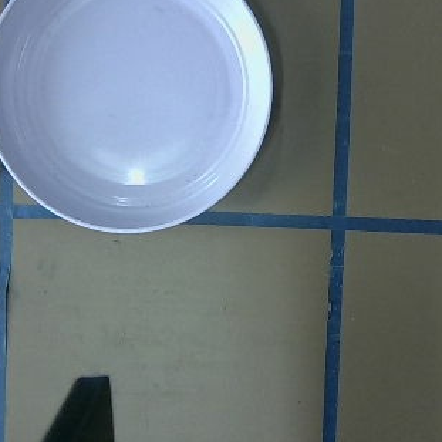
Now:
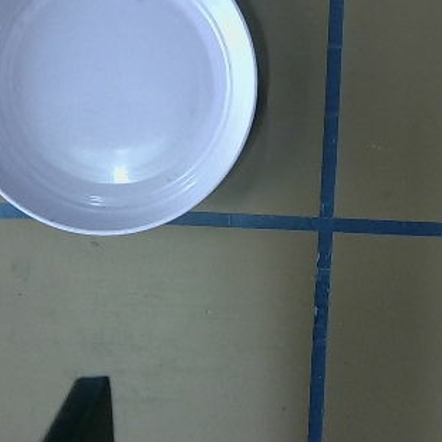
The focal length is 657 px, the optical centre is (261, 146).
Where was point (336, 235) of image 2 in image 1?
[348, 233]
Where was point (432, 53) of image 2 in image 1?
[439, 58]
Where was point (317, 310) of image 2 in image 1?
[331, 306]
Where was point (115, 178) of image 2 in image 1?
[137, 179]
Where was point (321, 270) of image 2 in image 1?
[335, 267]
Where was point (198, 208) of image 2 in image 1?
[215, 207]
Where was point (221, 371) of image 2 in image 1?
[238, 366]
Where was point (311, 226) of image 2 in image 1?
[325, 225]
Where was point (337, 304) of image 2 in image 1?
[350, 300]
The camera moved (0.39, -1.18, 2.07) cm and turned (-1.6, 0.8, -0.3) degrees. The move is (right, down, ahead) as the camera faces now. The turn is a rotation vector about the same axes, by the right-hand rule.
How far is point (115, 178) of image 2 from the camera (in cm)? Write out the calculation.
Same point in image 1: (137, 179)
Lens distortion: small
With the camera's turn undone = (137, 179) rotated by (1.6, -0.8, 0.3) degrees = (127, 160)
Parallax in y = 160 − 178 = -18 px
Pixels from centre = 160 − 146 = 14 px
Depth = (focal length × move down − pixels from centre × move ahead) ÷ parallax = (657 × (-1.18) − 14 × 2.07) ÷ (-18) = (-775.26 − 28.98) ÷ (-18) = -804.24 ÷ (-18) = 44.7 cm
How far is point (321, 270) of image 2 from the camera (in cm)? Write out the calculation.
Same point in image 1: (335, 267)
Lens distortion: small
With the camera's turn undone = (335, 267) rotated by (1.6, -0.8, 0.3) degrees = (325, 248)
Parallax in y = 248 − 270 = -22 px
Pixels from centre = 248 − 146 = 102 px
Depth = (focal length × move down − pixels from centre × move ahead) ÷ parallax = (657 × (-1.18) − 102 × 2.07) ÷ (-22) = (-775.26 − 211.14) ÷ (-22) = -986.4 ÷ (-22) = 44.8 cm
